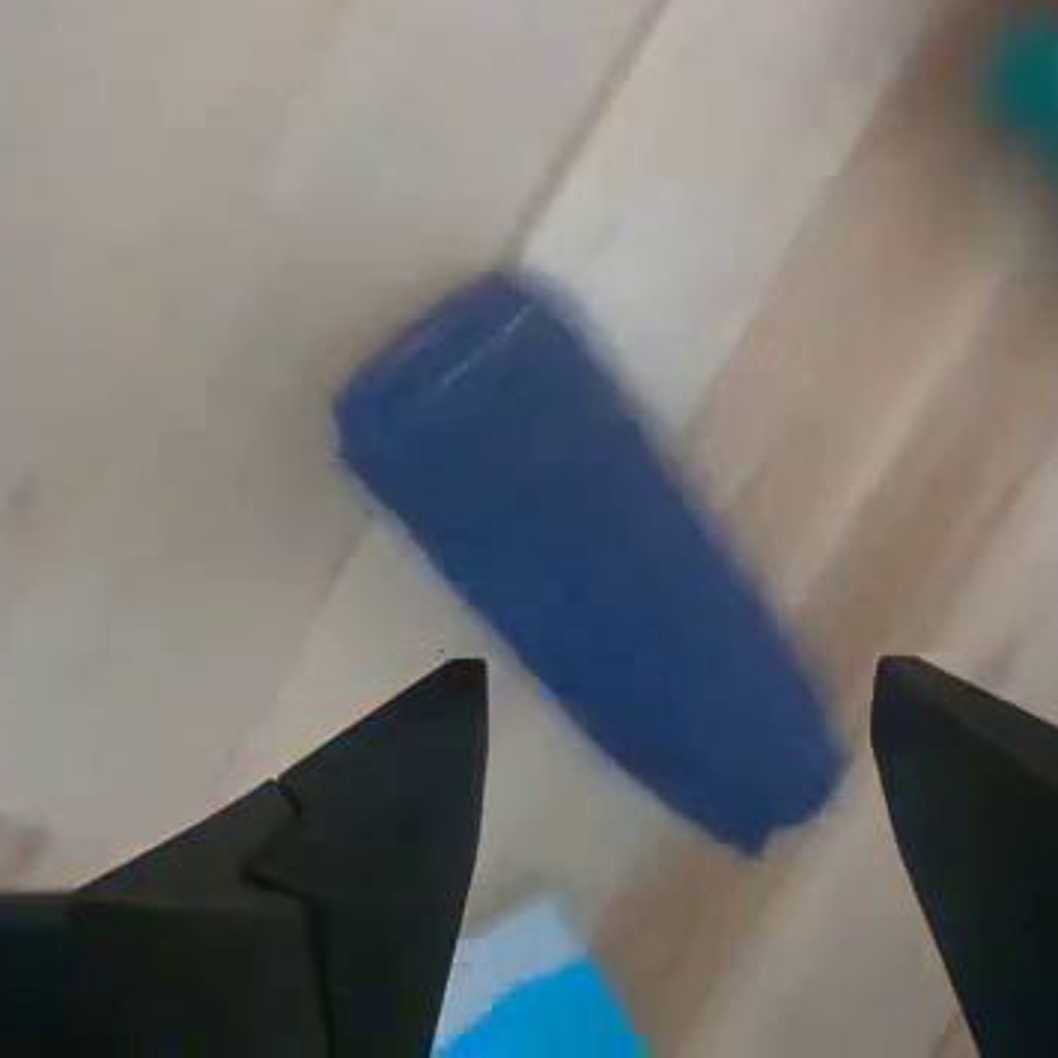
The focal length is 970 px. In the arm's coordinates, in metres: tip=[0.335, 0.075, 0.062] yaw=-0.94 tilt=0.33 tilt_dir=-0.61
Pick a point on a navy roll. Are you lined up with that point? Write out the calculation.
Navy roll: pixel (588, 594)
Spot straight below the gripper: (571, 577)
Gap right in the picture: about 0.003 m
Gap up in the picture: about -0.003 m
Picture right, in the arm's axes = (cos(yaw), sin(yaw)) = (cos(-0.94), sin(-0.94)) = (0.590, -0.808)
Picture up, in the arm's axes = (-sin(yaw), cos(yaw)) = (0.808, 0.590)
Move = gap right * picture right + gap up * picture up = 0.003 * (0.590, -0.808) + (-0.003) * (0.808, 0.590) = (-0.001, -0.004) m
Target = tip + move = (0.335, 0.075) + (-0.001, -0.004) = (0.334, 0.071) m
Distance to move = sqrt((-0.001)^2 + (-0.004)^2) = 0.004 m
Lined up (within 0.02 m)? 0.004 < 0.02, so yes
